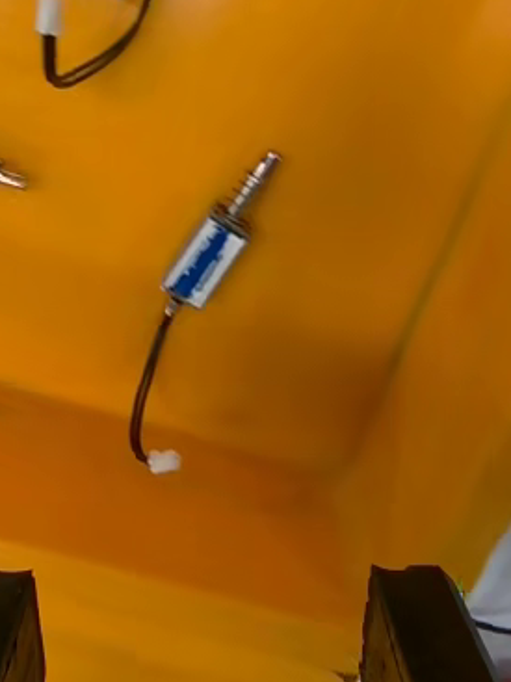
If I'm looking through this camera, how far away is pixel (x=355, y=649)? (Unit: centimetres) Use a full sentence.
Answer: The distance from the camera to pixel (x=355, y=649) is 22.4cm.
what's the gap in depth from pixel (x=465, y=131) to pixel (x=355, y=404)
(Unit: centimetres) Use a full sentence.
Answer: The range offset of pixel (x=355, y=404) beyond pixel (x=465, y=131) is 4.3cm.
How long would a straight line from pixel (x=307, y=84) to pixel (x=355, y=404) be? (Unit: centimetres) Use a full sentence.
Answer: Measured point to point, pixel (x=307, y=84) and pixel (x=355, y=404) are 11.2cm apart.
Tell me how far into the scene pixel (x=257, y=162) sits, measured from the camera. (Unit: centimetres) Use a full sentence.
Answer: From the lens, pixel (x=257, y=162) is about 22.3cm away.
